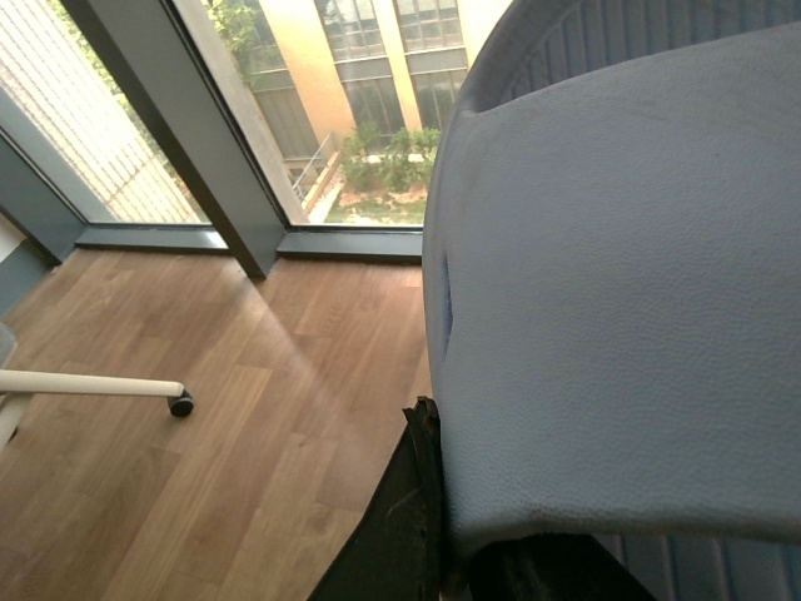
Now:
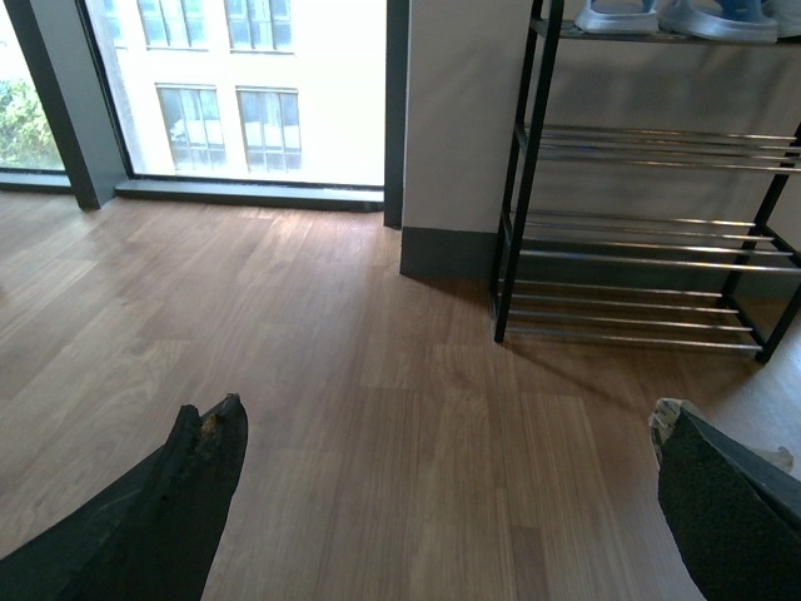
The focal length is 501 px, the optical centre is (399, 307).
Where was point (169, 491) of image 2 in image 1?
on the gripper
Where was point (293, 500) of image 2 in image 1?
hidden
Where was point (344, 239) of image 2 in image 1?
hidden
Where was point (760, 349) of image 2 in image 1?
out of view
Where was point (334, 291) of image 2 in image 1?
hidden
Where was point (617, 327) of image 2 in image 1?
out of view
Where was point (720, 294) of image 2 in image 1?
out of view
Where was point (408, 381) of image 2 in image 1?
hidden
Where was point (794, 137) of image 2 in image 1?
out of view
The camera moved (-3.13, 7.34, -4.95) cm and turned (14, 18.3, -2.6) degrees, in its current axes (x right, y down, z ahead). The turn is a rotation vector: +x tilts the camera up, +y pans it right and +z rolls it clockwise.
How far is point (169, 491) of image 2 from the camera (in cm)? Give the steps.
Same point in image 1: it moves with the camera, so can't triangulate
Depth ≈ 7.1 cm
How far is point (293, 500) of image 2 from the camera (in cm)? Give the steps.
Same point in image 1: hidden, so can't triangulate
Depth ≈ 65.1 cm
